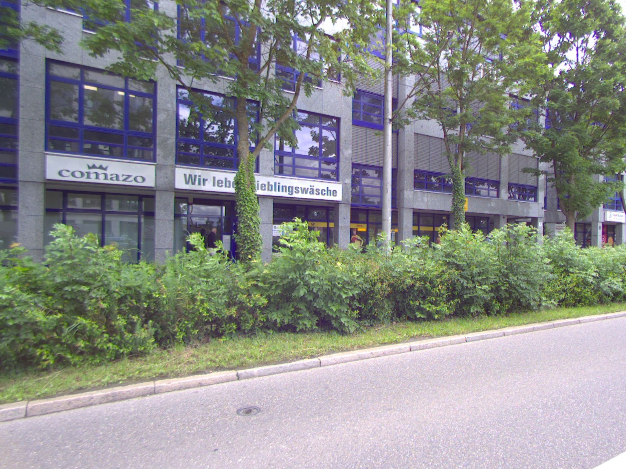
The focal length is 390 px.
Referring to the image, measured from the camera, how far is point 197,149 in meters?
14.7

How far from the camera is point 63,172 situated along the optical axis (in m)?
12.5

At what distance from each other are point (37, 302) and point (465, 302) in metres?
6.59

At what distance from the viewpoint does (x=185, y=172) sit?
14.2 metres

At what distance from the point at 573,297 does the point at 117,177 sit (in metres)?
13.8

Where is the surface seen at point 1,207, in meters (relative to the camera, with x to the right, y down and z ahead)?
(-10.98, -0.91, 14.38)

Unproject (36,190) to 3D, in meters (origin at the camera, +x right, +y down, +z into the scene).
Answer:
(-8.42, -1.28, 12.37)

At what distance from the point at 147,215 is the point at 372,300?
12833 millimetres

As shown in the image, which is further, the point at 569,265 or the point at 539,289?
the point at 569,265

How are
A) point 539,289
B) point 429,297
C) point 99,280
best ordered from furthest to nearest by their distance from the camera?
point 539,289 → point 429,297 → point 99,280

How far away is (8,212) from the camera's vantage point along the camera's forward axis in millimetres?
14591

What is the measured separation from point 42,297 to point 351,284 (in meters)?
3.90

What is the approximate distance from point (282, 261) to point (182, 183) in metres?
9.69

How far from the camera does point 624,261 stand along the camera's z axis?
1015 centimetres

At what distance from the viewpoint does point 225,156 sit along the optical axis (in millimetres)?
15166

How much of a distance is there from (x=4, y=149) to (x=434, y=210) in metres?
20.4

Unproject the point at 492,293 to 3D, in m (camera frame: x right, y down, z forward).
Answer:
(3.75, 1.18, 7.85)

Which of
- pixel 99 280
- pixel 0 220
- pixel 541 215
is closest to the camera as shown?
pixel 99 280

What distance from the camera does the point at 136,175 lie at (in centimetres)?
1344

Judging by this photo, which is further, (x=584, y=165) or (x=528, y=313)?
(x=584, y=165)

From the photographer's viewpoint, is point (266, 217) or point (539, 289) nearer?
point (539, 289)

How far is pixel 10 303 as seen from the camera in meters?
4.03

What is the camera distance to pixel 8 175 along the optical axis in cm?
1254
